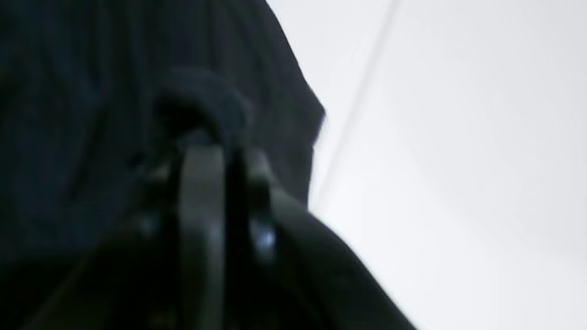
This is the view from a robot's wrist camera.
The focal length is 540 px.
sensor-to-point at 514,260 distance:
25.6 centimeters
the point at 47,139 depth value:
19.4 centimeters
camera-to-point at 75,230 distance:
19.1 centimeters
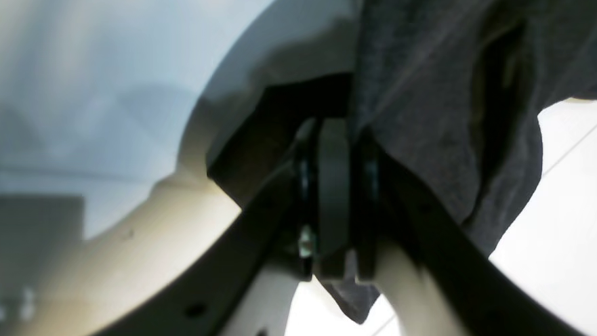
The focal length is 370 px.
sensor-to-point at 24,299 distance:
19.2 centimeters
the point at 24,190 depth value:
19.1 centimeters
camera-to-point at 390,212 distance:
8.5 centimeters
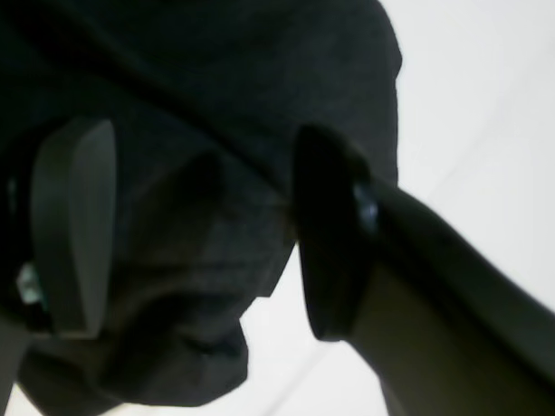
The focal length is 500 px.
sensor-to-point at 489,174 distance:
25.3 centimeters
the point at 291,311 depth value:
21.3 centimeters
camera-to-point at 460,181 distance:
24.6 centimeters
